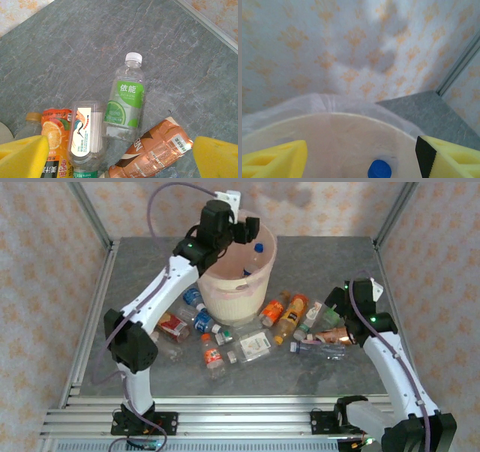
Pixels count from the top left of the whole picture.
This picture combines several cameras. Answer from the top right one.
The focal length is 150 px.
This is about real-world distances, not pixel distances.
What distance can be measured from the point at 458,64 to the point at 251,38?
70.8cm

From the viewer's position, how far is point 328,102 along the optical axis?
0.554ft

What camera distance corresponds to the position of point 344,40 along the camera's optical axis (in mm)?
355

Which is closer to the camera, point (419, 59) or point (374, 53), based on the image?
point (374, 53)

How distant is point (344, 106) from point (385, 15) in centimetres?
27.6

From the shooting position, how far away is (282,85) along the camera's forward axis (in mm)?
375

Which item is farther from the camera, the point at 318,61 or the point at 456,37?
the point at 456,37

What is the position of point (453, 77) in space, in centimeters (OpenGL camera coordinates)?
(41.8, 5.5, -64.3)

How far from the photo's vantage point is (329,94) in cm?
46.4

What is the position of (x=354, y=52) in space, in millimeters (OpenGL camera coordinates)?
(-13, 99, -390)

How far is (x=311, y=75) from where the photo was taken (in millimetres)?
388

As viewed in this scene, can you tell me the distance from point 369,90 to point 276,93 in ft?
0.959

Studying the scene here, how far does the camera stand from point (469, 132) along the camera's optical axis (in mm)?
555

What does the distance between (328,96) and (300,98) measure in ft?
0.100

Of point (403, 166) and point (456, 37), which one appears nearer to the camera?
point (403, 166)

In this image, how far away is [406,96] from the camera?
64.9cm

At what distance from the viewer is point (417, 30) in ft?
1.368
